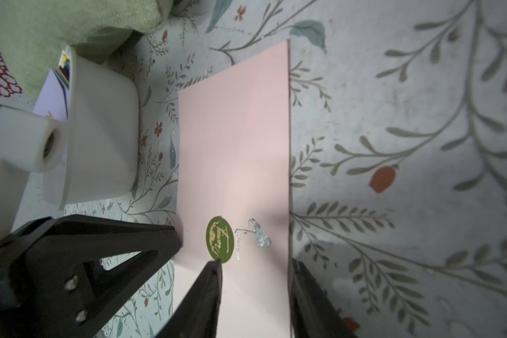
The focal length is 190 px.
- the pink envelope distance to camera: 132 millimetres
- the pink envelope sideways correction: 15 millimetres left
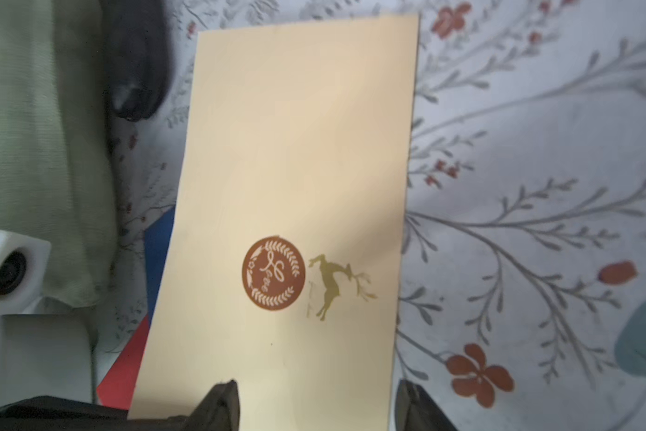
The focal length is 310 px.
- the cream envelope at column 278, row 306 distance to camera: 142 millimetres
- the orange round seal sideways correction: 20 millimetres left
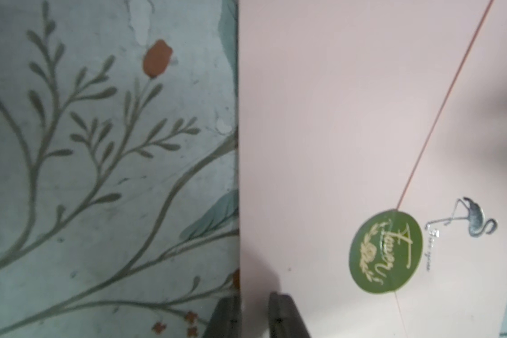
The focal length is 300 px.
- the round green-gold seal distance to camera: 101 millimetres
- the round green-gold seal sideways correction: 41 millimetres right
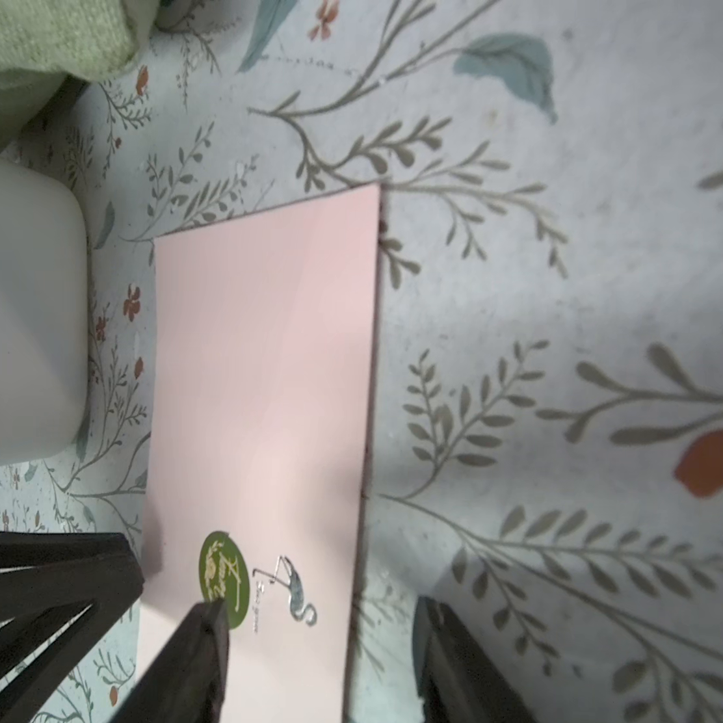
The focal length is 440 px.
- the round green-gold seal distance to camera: 151 millimetres
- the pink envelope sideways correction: 18 millimetres left
